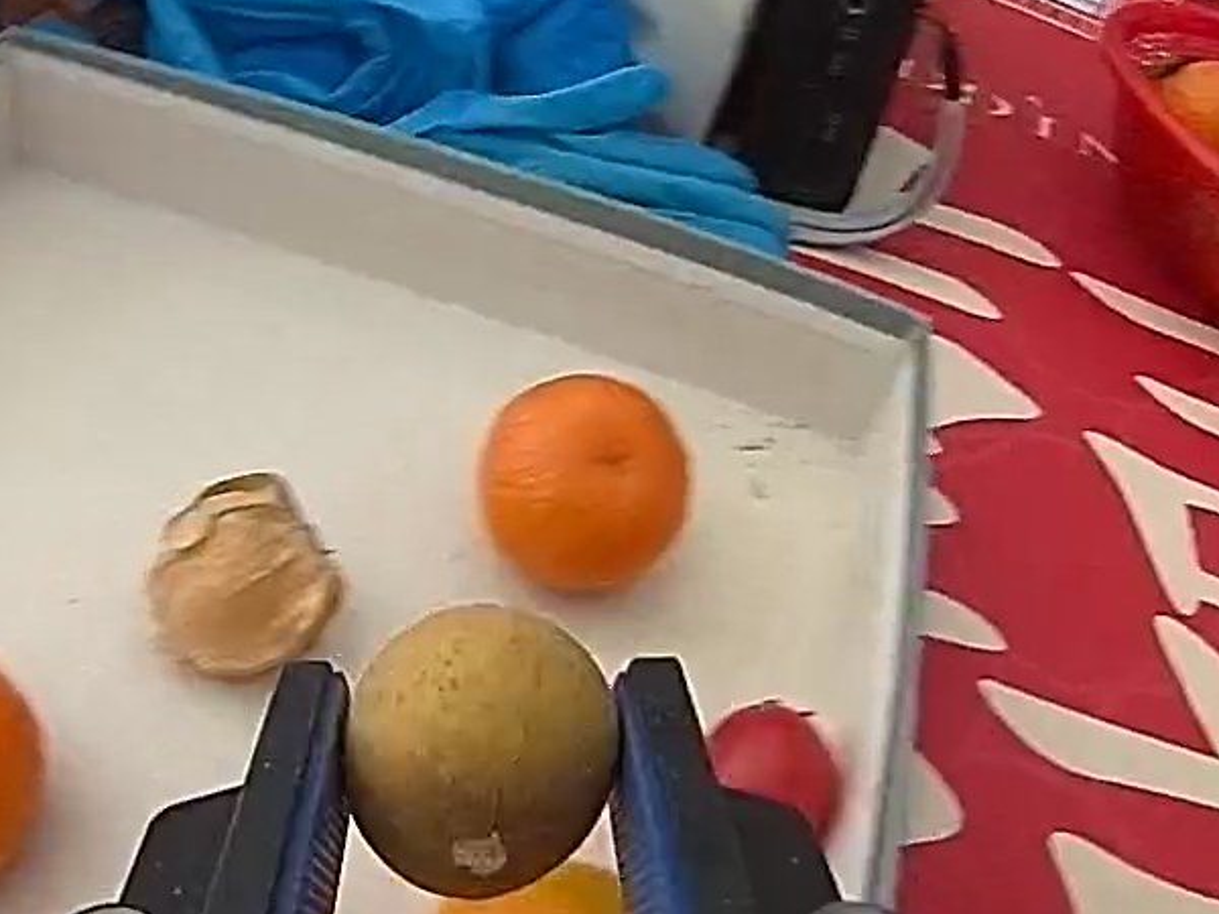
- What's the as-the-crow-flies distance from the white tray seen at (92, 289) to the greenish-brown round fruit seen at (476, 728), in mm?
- Roughly 173mm.
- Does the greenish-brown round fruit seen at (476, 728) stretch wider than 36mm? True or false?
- False.
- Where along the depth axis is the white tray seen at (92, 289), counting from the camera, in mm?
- Roughly 249mm.
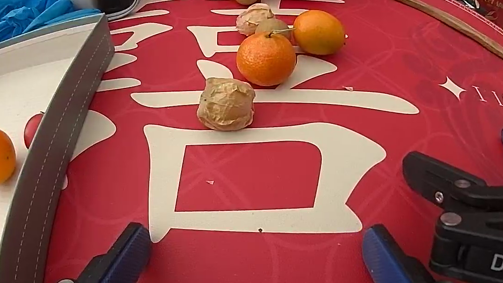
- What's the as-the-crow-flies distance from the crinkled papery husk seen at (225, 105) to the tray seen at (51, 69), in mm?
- Roughly 174mm.
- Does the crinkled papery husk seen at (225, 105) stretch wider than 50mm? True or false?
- False.
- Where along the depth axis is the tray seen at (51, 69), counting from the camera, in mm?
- Roughly 188mm.
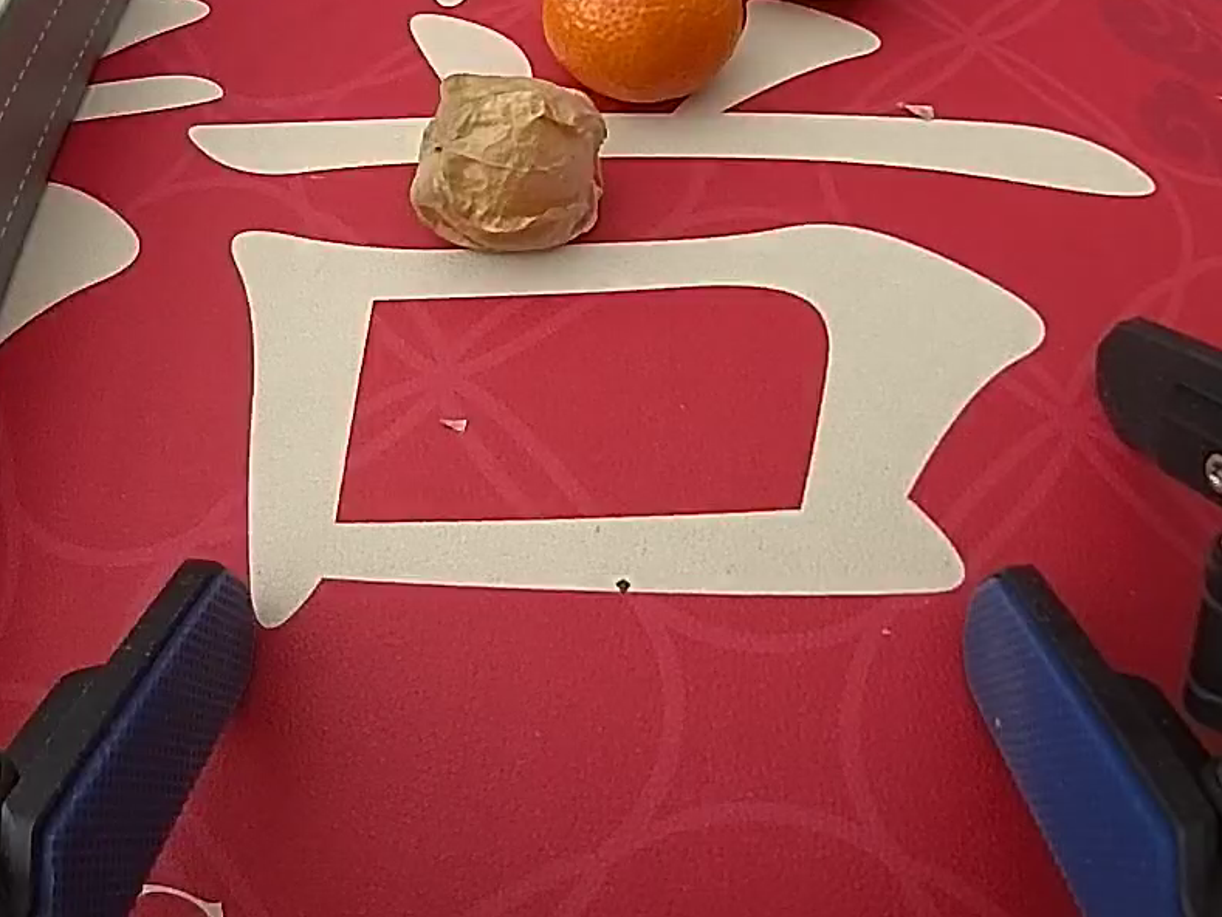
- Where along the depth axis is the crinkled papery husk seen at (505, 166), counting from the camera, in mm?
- Roughly 135mm.
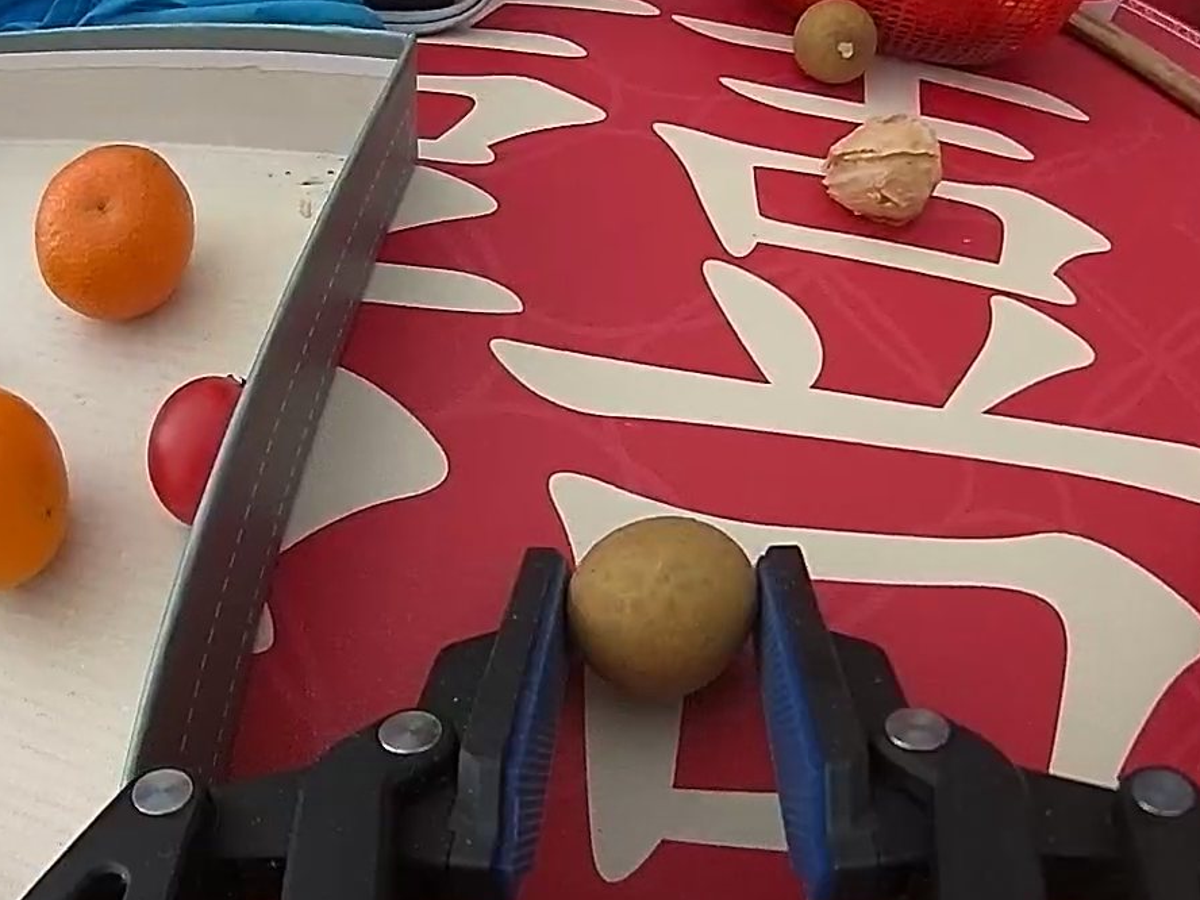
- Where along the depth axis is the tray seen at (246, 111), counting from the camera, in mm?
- Roughly 181mm.
